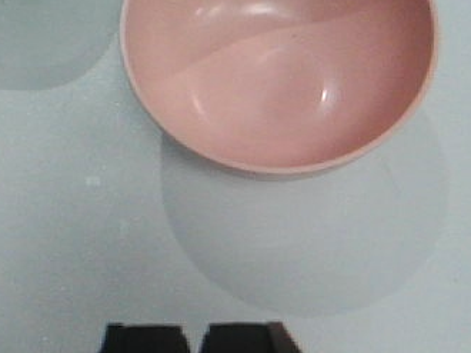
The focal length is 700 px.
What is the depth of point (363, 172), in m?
0.34
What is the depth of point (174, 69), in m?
0.35
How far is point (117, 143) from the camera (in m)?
0.35
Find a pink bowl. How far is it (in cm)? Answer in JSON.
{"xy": [280, 32], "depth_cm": 35.1}
